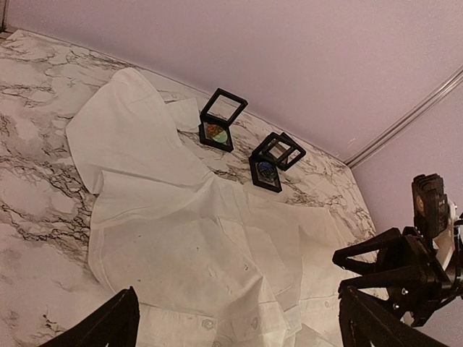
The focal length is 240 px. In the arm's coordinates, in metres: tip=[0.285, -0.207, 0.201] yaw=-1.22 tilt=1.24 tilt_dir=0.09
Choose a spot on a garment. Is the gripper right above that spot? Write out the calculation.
Garment: at (219, 265)
Spot straight below the gripper: (131, 326)
Error right in the picture ≈ 0.060 m
Error up in the picture ≈ 0.066 m
Picture right, in the arm's axes = (cos(yaw), sin(yaw)) = (cos(-1.22), sin(-1.22)) = (0.344, -0.939)
Picture up, in the arm's axes = (-sin(yaw), cos(yaw)) = (0.939, 0.344)
Move = error right × picture right + error up × picture up = 0.060 × (0.344, -0.939) + 0.066 × (0.939, 0.344) = (0.083, -0.034) m
Target = tip + move = (0.285, -0.207) + (0.083, -0.034) = (0.368, -0.241) m
Length of the move = √(0.083² + (-0.034)²) = 0.090 m
Lined up (within 0.02 m)? 0.090 ≥ 0.02, so no
